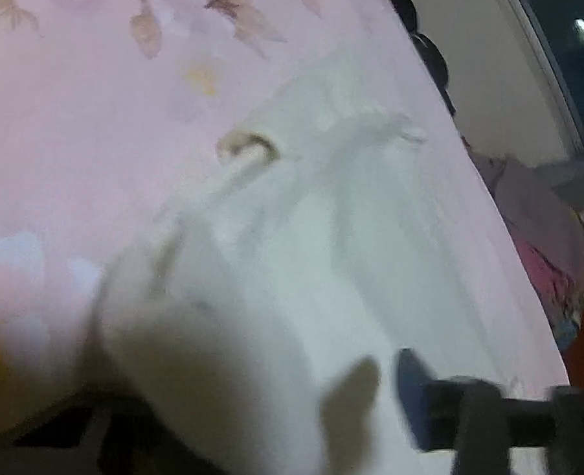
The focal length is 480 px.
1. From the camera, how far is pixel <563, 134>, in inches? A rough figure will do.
68 in
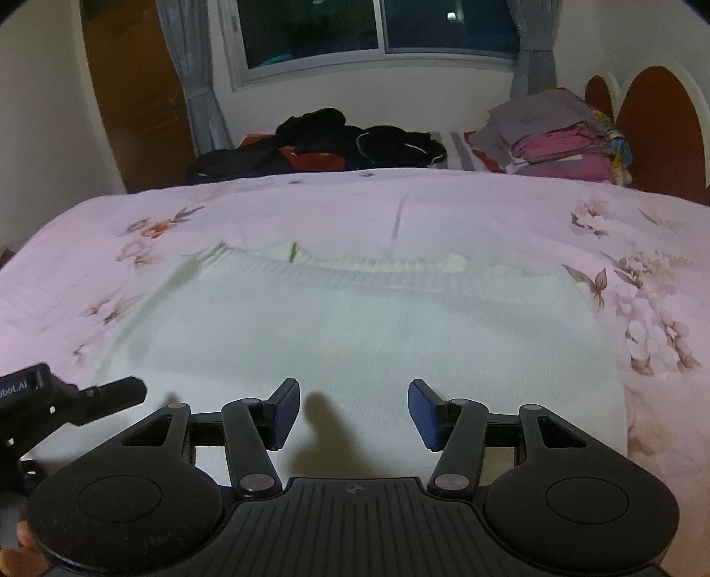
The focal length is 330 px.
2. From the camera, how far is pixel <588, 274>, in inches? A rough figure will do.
10 in
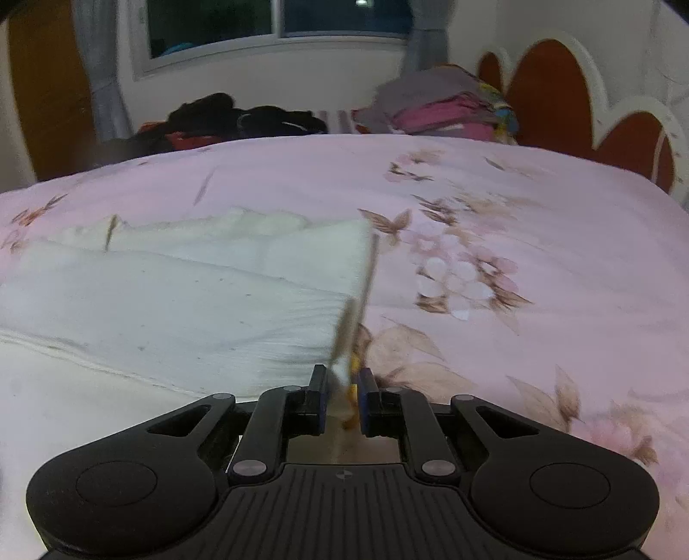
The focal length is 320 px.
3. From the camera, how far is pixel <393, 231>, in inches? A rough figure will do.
11 in
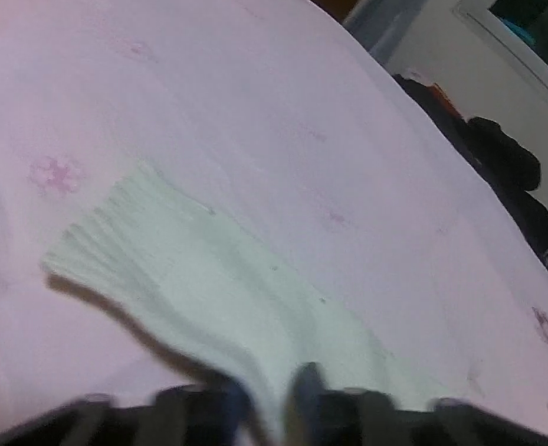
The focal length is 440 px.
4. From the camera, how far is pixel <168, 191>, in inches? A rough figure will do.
7 in
